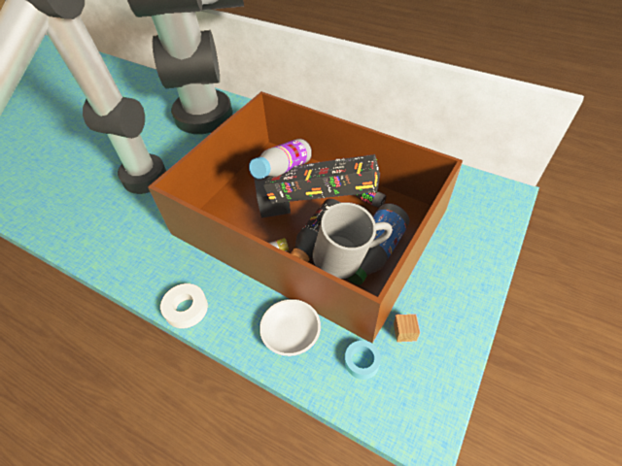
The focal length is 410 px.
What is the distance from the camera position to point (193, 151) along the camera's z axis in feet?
2.27

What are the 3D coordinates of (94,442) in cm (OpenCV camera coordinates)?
(-72.8, 70.5, 138.4)

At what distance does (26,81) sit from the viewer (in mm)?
1074

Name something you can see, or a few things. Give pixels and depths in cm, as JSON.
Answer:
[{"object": "battery", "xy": [372, 198], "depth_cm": 74.0}, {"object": "box", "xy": [325, 180], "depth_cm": 62.9}, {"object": "bottle", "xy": [385, 248], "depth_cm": 63.8}]

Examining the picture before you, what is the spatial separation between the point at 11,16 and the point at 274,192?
41.1cm

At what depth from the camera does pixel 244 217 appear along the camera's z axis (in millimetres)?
751

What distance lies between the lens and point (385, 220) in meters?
0.66

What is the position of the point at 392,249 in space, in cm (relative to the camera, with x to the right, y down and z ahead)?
(12.9, 2.5, 65.3)

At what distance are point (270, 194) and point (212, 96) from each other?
13.73 inches

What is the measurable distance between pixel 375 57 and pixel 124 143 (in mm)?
551

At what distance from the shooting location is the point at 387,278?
66.1cm

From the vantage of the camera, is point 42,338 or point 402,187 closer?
point 402,187

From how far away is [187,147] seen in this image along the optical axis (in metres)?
0.89

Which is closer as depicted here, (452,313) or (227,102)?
(452,313)

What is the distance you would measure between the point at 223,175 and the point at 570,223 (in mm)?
1753

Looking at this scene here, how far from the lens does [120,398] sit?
57.89 inches

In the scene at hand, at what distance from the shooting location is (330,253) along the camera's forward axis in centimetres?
55.1

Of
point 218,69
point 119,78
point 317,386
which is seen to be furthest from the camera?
point 119,78
